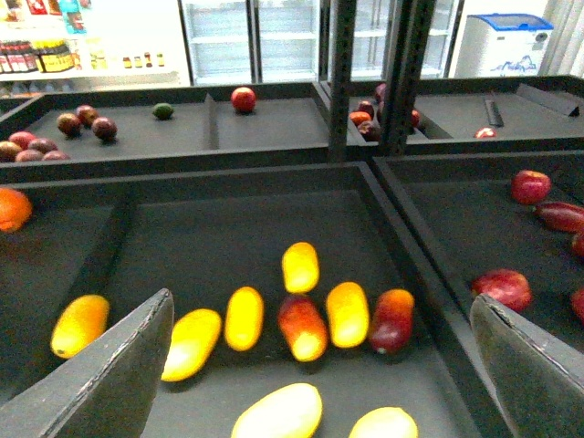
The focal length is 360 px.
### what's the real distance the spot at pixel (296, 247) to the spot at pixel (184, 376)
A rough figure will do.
12 inches

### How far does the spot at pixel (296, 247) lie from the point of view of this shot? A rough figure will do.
28 inches

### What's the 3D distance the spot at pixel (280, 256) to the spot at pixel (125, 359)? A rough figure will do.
27 inches

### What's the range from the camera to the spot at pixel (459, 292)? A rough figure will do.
22 inches

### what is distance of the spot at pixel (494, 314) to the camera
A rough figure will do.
4 inches

